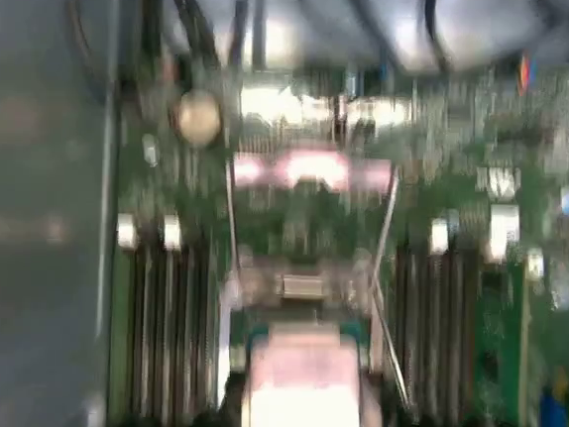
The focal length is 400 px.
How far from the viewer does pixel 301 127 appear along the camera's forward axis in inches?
7.41

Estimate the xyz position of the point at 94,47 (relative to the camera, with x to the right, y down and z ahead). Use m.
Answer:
(-0.081, -0.071, 0.169)

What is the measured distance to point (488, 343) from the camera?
0.537ft

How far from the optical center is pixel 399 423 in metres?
0.104

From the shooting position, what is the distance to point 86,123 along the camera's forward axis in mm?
165

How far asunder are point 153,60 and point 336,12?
98 mm

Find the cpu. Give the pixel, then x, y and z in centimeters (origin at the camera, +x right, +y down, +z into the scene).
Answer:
[304, 396], at (0.8, 7.4, 15.6)

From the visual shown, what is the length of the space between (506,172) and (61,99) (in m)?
0.193

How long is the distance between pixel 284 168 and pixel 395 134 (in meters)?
0.073

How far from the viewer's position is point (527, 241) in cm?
18.2

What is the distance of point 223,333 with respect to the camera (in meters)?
0.181

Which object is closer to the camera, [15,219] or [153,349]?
[15,219]

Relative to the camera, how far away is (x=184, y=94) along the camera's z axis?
190mm

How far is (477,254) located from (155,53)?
187mm

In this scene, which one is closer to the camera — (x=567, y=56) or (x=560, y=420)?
(x=560, y=420)

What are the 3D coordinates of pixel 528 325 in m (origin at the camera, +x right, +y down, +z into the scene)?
(0.113, 0.052, 0.180)

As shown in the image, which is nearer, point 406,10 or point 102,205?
point 102,205

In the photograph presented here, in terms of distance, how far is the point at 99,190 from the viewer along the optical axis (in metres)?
0.178
